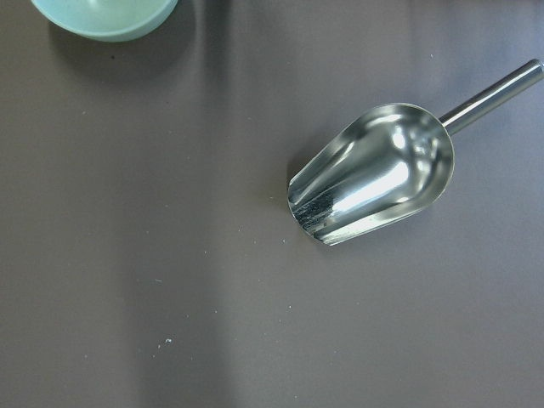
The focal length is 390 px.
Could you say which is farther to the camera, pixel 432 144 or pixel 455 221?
pixel 455 221

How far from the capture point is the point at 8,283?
14.42 inches

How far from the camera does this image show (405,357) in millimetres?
376

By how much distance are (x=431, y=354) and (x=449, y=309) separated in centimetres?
4.6

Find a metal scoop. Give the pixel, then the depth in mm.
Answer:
(374, 175), 344 mm

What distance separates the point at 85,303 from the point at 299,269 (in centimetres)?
20.4

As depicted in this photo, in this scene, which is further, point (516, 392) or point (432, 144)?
point (516, 392)

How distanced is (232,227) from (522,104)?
0.30 m

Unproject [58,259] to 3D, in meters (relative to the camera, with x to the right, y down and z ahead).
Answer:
(-0.201, 0.053, 0.367)

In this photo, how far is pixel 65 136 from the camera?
365mm

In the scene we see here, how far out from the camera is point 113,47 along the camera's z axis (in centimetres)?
36.4

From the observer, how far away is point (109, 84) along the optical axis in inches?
14.37

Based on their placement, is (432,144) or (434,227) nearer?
(432,144)

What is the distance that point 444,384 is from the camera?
37.7cm

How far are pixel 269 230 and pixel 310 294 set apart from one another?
7.2cm

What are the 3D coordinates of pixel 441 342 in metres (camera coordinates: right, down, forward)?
(0.162, 0.135, 0.377)

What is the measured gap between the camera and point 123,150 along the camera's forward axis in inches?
14.42

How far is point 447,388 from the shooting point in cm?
37.7
